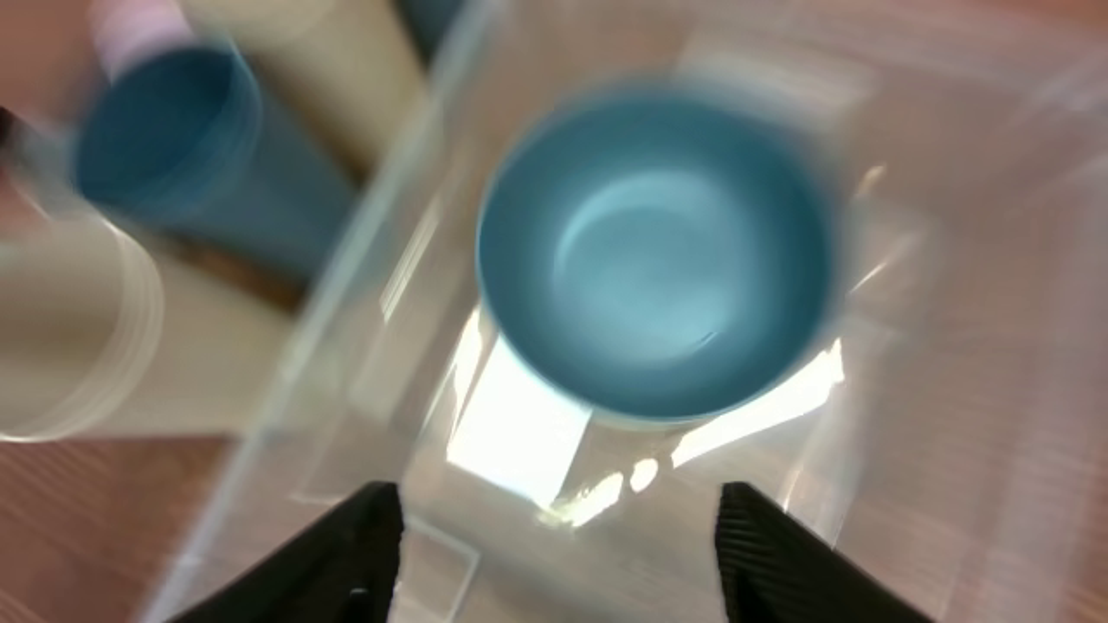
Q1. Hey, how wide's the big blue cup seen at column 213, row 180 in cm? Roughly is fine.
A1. To grasp the big blue cup seen at column 213, row 180, the gripper must open about 8 cm.

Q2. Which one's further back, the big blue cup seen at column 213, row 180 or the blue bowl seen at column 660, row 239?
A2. Of the big blue cup seen at column 213, row 180 and the blue bowl seen at column 660, row 239, the more remote from the camera is the blue bowl.

